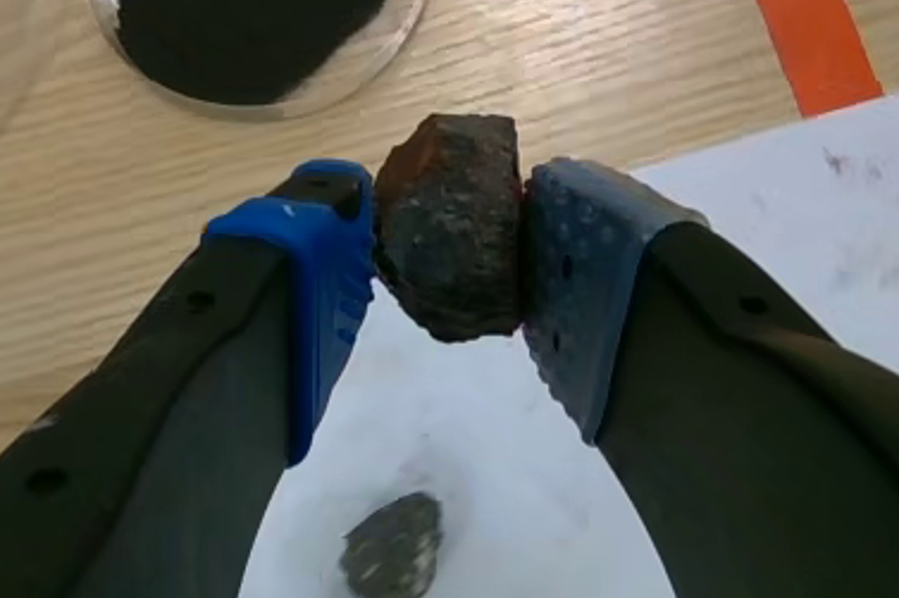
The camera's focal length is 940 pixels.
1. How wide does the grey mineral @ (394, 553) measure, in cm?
2.2cm or so.
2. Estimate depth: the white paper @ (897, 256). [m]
It's about 0.213m away.
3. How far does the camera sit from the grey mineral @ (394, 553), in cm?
That's 19.2cm.
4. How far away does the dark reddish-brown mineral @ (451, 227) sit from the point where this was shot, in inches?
That's 5.2in.
